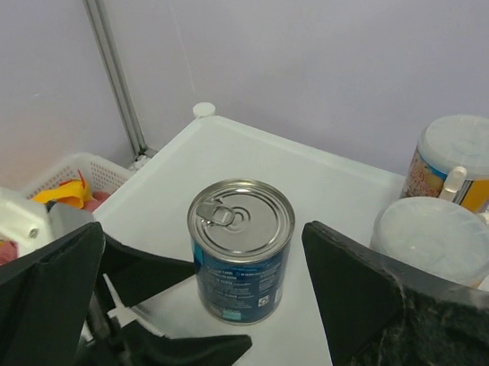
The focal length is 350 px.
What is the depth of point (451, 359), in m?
0.061
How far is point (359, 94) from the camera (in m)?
0.517
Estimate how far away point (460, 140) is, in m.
0.266
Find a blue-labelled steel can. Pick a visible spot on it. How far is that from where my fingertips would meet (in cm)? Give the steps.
Where the fingertips would meet: at (203, 228), depth ≈ 14.9 cm
Blue-labelled steel can: at (240, 218), depth ≈ 28.0 cm
Forward = object depth - fingertip depth = 28.0 - 14.9 = 13.1 cm
Right of the fingertips ≈ 2.9 cm
Down from the fingertips ≈ 0.8 cm
Straight-line distance = sqrt(forward^2 + right^2 + down^2) = sqrt(13.1^2 + 2.9^2 + 0.8^2) = 13.4 cm
